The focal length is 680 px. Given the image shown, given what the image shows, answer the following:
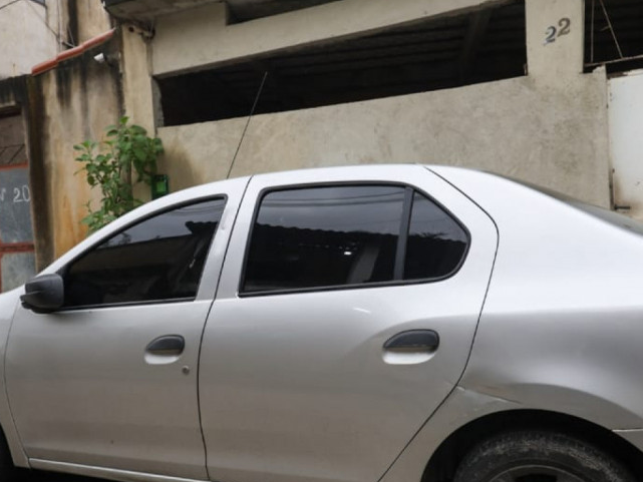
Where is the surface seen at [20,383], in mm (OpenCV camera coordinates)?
(-1401, 664, 3120)

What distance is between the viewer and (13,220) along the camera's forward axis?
8492 mm

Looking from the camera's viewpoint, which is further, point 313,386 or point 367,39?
point 367,39

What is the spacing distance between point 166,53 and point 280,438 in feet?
18.2

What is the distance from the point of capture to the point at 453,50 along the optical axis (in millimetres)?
7795

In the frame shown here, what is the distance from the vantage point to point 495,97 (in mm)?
5507

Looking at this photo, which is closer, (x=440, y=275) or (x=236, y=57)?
(x=440, y=275)

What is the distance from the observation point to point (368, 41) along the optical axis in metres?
7.03

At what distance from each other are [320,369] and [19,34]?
14.0 metres

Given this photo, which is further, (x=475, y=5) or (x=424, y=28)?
(x=424, y=28)

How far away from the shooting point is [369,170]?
108 inches

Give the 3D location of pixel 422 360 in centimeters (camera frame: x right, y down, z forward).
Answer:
(34, 40, 229)

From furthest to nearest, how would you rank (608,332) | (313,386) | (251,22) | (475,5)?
(251,22)
(475,5)
(313,386)
(608,332)

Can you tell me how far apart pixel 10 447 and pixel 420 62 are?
646 cm

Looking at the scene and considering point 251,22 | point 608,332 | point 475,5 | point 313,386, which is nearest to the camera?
point 608,332

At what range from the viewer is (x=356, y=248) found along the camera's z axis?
8.45 feet

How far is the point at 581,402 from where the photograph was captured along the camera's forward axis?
2.07 m

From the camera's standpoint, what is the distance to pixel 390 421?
7.69ft

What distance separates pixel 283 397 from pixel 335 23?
14.8 feet

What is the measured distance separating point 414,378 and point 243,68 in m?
6.13

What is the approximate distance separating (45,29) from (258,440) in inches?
576

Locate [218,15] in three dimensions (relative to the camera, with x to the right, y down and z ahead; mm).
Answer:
(-1038, -2261, 6858)

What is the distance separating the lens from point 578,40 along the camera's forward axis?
5.23 metres
